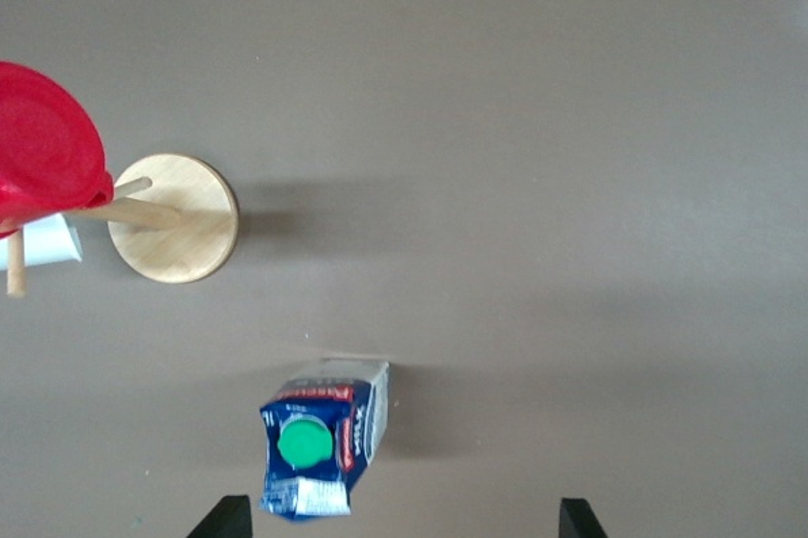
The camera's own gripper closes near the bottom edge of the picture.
[request] how much further does the gripper need to advance to be level with the milk @ [323, 442]
Use a full sentence.
[reply] In the gripper's forward direction, the gap from the tips to the milk @ [323, 442] measures 0.185 meters.
[request] Work out how far left or right the milk @ [323, 442] is from the claw. Use a full sentence.
[reply] Measured left/right from the fingertips, the milk @ [323, 442] sits 0.067 meters left.
